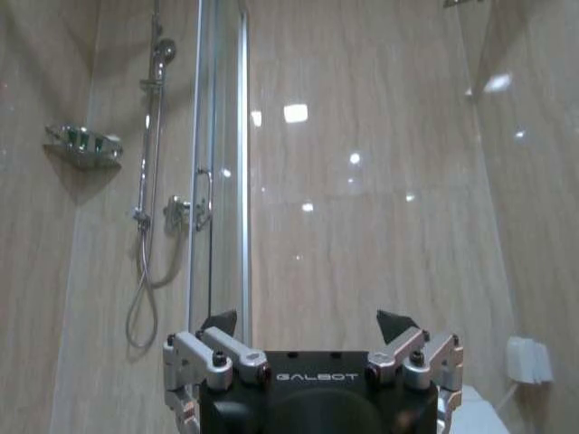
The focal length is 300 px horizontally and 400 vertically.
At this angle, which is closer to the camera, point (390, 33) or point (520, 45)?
point (520, 45)

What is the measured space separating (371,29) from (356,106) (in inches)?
13.74

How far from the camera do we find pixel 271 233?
135.5cm

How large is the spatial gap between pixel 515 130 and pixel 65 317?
2.003 meters

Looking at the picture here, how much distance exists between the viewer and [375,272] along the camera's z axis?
126.8 centimetres

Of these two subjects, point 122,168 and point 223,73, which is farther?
point 122,168

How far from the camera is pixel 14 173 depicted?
1.179 metres

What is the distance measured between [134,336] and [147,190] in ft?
1.723

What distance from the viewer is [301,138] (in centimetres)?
144.9

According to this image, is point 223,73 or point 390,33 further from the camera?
point 390,33

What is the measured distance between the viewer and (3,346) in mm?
1097

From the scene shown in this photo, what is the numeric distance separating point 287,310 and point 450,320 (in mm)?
667

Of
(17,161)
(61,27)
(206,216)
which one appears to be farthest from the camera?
(61,27)

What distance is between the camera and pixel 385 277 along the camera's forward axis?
126.0 centimetres

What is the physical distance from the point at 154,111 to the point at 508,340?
1789mm

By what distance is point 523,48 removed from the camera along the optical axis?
104.7cm

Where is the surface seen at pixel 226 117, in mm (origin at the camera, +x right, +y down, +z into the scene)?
(-279, -323, 1251)

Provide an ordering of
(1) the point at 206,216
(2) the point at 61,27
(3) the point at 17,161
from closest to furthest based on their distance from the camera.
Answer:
(1) the point at 206,216 → (3) the point at 17,161 → (2) the point at 61,27

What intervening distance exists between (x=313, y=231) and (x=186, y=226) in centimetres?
60.1

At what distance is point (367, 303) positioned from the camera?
1.241 m

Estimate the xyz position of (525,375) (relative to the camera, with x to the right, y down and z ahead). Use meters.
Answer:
(0.808, 0.409, 1.008)

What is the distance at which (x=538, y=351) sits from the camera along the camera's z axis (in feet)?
3.327

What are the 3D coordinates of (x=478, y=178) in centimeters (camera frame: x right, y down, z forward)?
(84.0, -13.7, 132.0)
